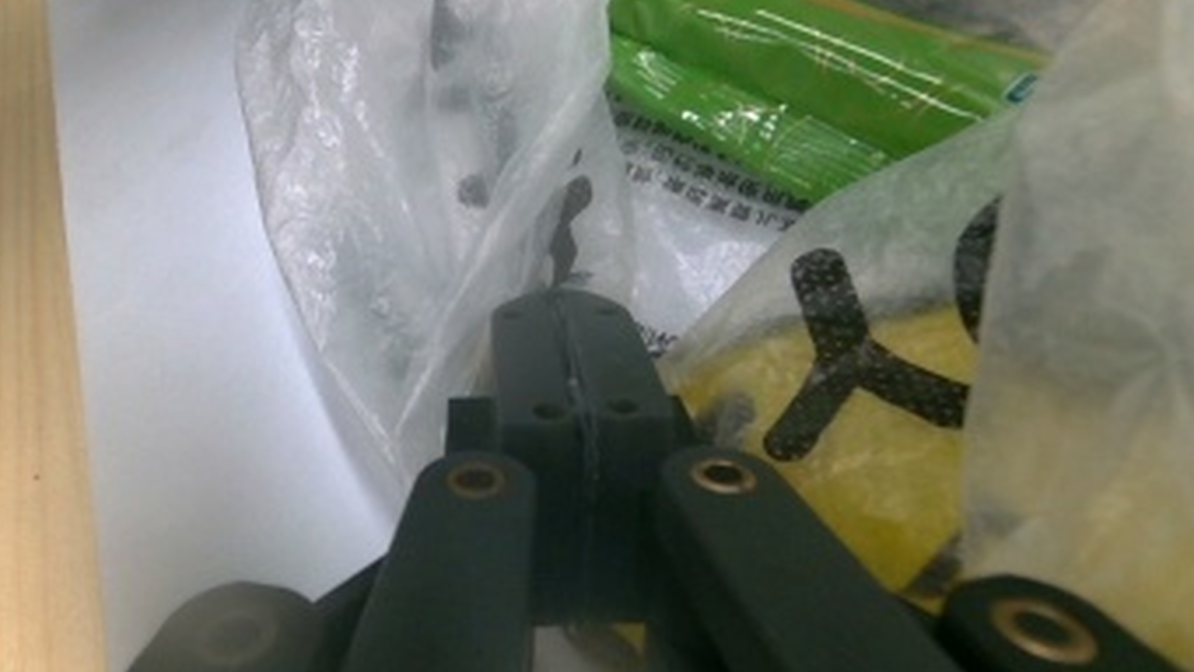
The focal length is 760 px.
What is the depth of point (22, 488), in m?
0.155
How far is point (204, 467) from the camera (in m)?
0.128
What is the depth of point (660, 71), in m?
0.128
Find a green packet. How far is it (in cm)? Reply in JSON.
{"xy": [838, 22], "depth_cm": 11.5}
